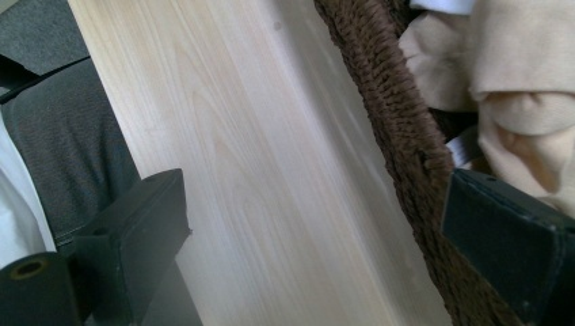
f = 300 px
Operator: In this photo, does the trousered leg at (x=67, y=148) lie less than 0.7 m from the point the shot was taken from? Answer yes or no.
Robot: yes
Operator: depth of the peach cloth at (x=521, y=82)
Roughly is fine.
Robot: 0.14 m
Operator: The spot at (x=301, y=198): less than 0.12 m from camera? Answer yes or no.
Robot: no
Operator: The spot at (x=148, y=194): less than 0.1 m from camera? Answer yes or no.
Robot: yes
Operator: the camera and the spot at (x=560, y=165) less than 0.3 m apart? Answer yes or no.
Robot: yes
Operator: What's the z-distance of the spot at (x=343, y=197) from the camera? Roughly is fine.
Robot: 0.22 m
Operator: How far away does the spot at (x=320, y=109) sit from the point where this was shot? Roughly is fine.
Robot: 0.22 m
